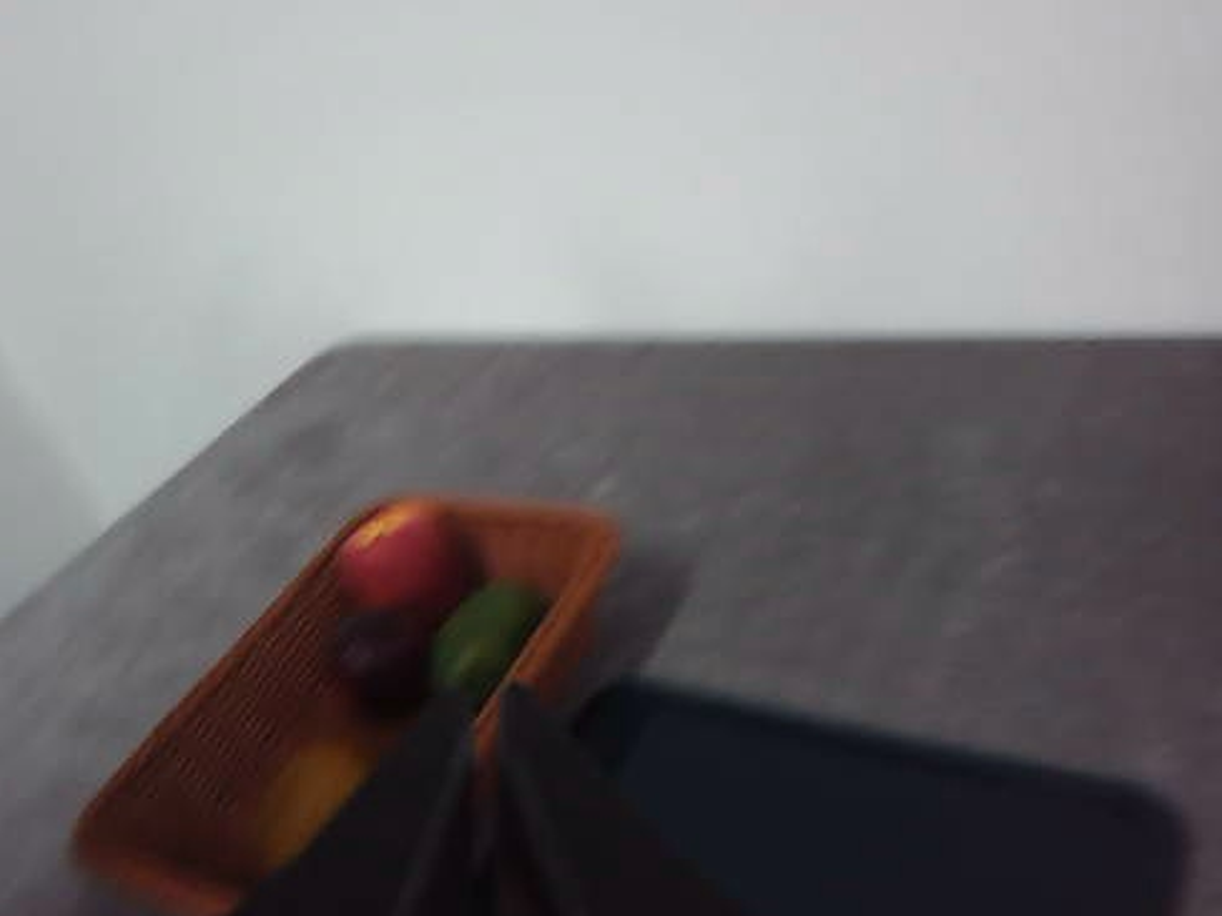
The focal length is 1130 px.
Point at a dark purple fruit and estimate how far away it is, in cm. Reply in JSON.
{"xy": [385, 646], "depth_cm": 59.7}
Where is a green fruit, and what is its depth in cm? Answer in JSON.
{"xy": [478, 643], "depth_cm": 58.1}
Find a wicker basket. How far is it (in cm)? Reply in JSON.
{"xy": [166, 831], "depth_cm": 59.0}
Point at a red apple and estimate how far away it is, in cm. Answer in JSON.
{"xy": [405, 558], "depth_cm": 64.2}
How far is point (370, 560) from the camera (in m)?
0.647
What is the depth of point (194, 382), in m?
1.300
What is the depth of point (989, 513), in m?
0.626
